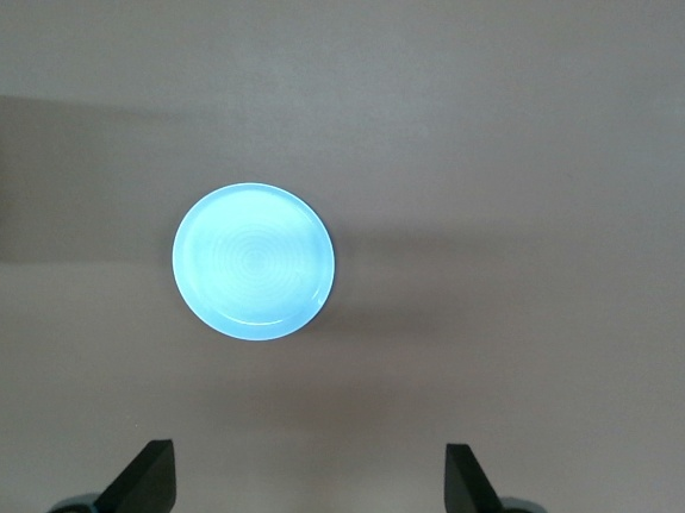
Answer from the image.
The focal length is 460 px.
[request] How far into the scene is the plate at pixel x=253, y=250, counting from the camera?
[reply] 53.7 cm
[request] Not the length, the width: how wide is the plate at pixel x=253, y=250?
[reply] 18.7 cm
